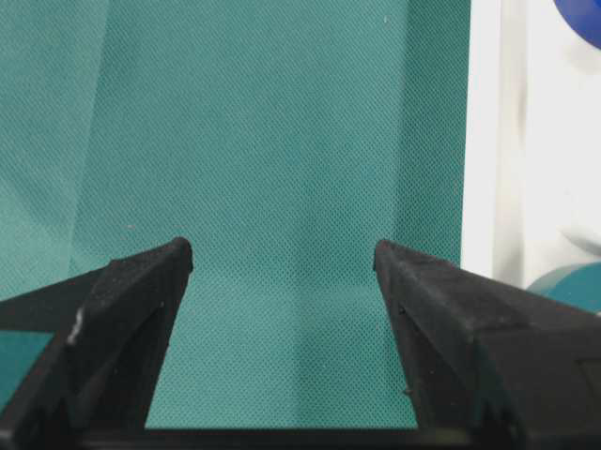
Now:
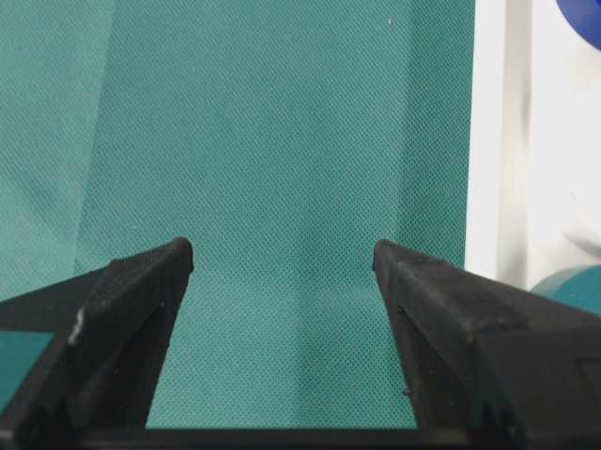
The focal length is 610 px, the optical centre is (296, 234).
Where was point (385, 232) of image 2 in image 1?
[382, 231]
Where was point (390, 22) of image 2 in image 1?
[385, 20]
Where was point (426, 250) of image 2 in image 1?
[423, 249]
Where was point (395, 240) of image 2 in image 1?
[393, 239]
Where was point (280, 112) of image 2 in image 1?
[276, 111]
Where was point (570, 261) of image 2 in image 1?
[568, 259]
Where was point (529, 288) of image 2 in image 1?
[525, 286]
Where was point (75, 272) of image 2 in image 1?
[71, 271]
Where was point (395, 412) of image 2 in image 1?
[397, 412]
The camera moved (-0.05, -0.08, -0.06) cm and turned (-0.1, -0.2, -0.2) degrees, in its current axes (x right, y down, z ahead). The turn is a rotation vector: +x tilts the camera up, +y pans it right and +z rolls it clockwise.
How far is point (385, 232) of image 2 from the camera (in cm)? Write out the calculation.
Match in image 1: (382, 231)
Lens distortion: small
With the camera's turn undone = (382, 231) rotated by (0.1, 0.2, 0.2) degrees = (384, 230)
Parallax in y = 230 - 232 = -2 px, too small to triangulate
Estimated depth ≈ 23.7 cm
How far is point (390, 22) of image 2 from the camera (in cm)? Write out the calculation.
Match in image 1: (385, 20)
Lens distortion: small
With the camera's turn undone = (385, 20) rotated by (0.1, 0.2, 0.2) degrees = (388, 19)
Parallax in y = 19 - 22 = -3 px, too small to triangulate
Estimated depth ≈ 24.9 cm
